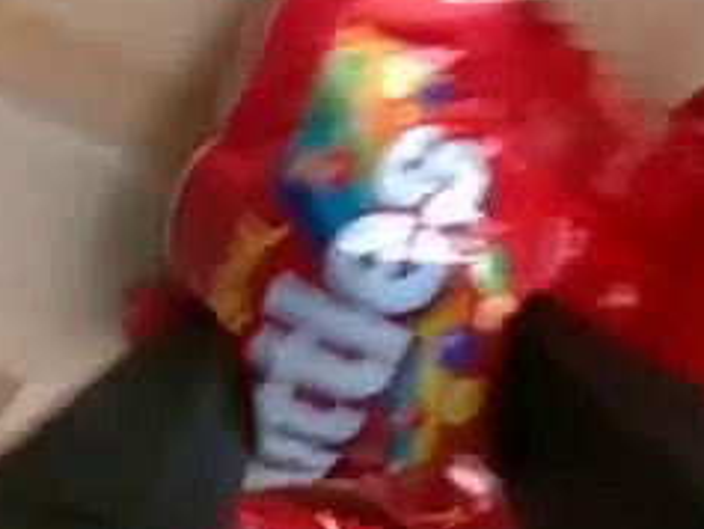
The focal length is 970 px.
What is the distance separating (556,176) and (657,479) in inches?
1.29

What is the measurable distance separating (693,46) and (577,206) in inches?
1.25

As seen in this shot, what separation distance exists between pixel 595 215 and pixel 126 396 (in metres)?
0.048

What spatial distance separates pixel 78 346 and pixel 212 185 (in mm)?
38

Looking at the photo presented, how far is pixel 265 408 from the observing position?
0.310 ft

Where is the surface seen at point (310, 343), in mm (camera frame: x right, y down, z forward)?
(-4, 7, 91)

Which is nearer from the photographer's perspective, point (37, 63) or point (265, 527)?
point (37, 63)

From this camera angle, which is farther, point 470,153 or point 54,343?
point 54,343

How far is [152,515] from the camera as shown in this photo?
0.064 metres

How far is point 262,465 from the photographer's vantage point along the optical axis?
101 millimetres

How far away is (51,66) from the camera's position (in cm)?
9.2

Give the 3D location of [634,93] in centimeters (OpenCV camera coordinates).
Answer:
(3.3, -2.0, 11.5)

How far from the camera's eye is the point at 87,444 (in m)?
0.069

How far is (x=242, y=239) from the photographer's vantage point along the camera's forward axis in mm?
89

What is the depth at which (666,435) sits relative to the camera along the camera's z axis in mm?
73

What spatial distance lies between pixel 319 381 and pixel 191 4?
0.038 metres

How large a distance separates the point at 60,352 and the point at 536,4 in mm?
69

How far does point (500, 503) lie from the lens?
0.354 feet

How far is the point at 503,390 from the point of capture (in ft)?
0.321

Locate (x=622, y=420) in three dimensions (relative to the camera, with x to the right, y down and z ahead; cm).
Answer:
(2.0, 1.1, 7.5)

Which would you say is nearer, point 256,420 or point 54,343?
point 256,420
